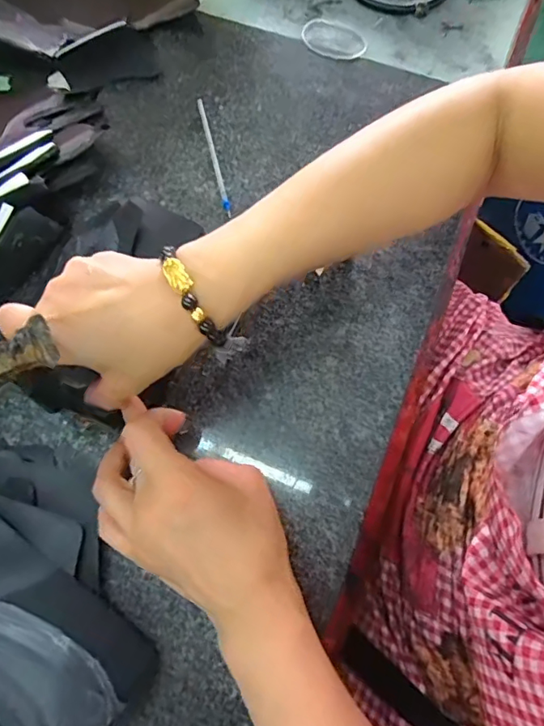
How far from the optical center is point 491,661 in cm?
25.8

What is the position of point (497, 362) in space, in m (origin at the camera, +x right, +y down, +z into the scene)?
(0.205, -0.001, 0.441)

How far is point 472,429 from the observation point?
0.38 meters

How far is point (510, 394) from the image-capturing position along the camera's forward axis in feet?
1.31

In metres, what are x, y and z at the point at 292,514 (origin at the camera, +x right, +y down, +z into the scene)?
(0.014, 0.096, 0.327)

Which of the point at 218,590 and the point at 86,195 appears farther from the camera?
the point at 86,195

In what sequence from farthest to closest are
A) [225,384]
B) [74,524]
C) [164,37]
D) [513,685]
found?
[164,37] → [225,384] → [74,524] → [513,685]

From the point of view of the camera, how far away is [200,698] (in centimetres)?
30.0

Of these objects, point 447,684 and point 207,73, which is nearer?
point 447,684

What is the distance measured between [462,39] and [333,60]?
126 millimetres

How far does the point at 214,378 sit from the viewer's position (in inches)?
14.19

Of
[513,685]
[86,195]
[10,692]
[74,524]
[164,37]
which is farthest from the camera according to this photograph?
[164,37]

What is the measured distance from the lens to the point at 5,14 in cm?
49.4

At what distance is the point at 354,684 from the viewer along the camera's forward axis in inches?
16.93

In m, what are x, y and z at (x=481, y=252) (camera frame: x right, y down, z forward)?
(0.302, -0.160, 0.693)

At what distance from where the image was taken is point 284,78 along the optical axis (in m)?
0.45

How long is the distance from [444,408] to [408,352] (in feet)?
0.36

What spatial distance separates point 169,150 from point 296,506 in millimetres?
307

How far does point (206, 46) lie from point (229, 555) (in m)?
0.45

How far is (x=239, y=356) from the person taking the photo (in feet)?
1.19

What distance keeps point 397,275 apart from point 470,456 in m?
0.15

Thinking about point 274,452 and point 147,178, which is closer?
point 274,452

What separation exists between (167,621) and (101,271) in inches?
8.17
